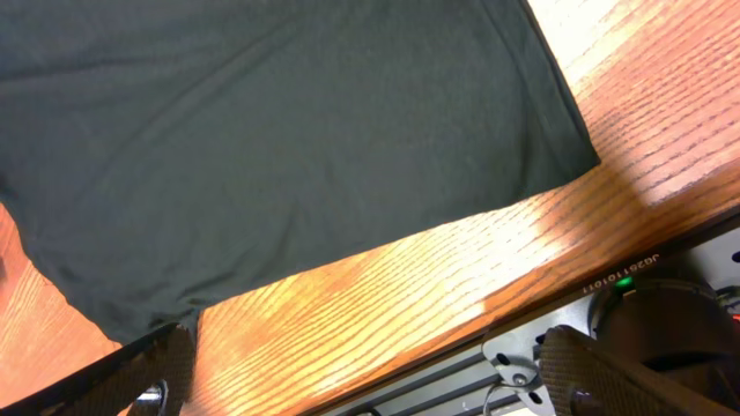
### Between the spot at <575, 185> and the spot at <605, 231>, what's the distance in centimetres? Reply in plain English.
The actual distance between the spot at <575, 185> and the spot at <605, 231> is close to 3.4 cm.

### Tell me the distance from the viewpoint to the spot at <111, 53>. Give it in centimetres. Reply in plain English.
The spot at <111, 53> has a depth from the camera of 33.6 cm.

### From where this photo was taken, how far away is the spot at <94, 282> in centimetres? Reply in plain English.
The spot at <94, 282> lies at roughly 47.1 cm from the camera.

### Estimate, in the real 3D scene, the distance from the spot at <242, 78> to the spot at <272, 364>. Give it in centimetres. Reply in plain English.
The actual distance between the spot at <242, 78> and the spot at <272, 364> is close to 28.6 cm.

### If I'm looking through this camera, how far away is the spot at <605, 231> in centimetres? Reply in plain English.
The picture puts the spot at <605, 231> at a depth of 23.0 cm.

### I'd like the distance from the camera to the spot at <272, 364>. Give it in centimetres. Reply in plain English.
The spot at <272, 364> has a depth from the camera of 39.4 cm.

